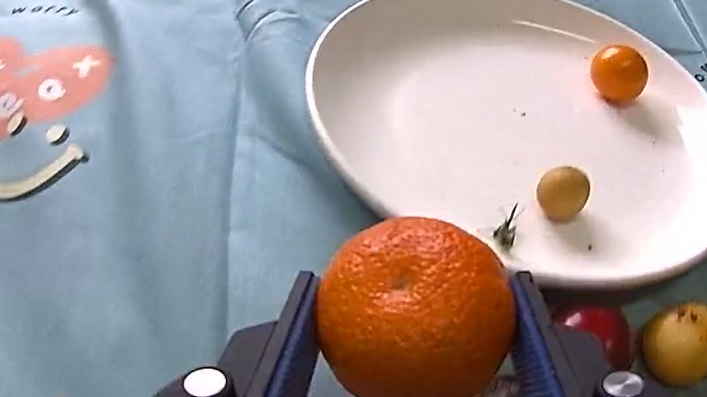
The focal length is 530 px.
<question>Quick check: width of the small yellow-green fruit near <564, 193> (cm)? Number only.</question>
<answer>2.8</answer>
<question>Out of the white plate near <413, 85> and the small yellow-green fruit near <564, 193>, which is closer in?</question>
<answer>small yellow-green fruit</answer>
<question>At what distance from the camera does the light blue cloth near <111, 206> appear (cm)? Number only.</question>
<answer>22.5</answer>
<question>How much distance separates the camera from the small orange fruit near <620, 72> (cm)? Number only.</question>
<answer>32.7</answer>
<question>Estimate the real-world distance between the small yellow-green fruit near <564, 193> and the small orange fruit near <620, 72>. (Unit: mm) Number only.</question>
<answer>122</answer>
